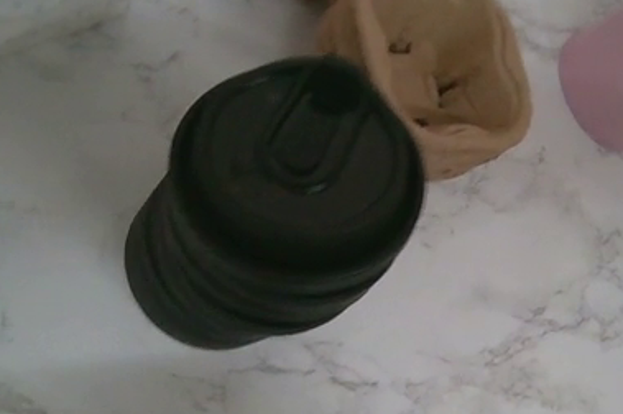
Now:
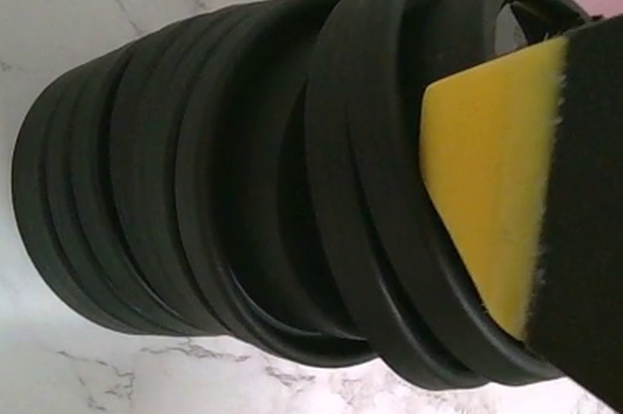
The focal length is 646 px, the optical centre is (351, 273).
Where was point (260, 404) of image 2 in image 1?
[328, 404]
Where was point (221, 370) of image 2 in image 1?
[291, 381]
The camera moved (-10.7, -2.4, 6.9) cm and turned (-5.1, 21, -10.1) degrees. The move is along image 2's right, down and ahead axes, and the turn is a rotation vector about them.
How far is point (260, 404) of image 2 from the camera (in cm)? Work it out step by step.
Same point in image 1: (328, 404)
Lens distortion: small
With the camera's turn undone = (328, 404) rotated by (5.1, -21, 10.1) degrees = (59, 325)
Disparity in x = 59 − 260 = -201 px
Pixels from centre = 59 − 351 = -292 px
Depth = (focal length × move right − pixels from centre × move ahead) ÷ disparity = (646 × (-10.7) − (-292) × 6.9) ÷ (-201) = (-6912.2 − (-2014.8)) ÷ (-201) = -4897.4 ÷ (-201) = 24.4 cm
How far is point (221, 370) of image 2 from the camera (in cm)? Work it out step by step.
Same point in image 1: (291, 381)
Lens distortion: small
With the camera's turn undone = (291, 381) rotated by (5.1, -21, 10.1) degrees = (19, 295)
Disparity in x = 19 − 221 = -202 px
Pixels from centre = 19 − 351 = -332 px
Depth = (focal length × move right − pixels from centre × move ahead) ÷ disparity = (646 × (-10.7) − (-332) × 6.9) ÷ (-202) = (-6912.2 − (-2290.8)) ÷ (-202) = -4621.4 ÷ (-202) = 22.9 cm
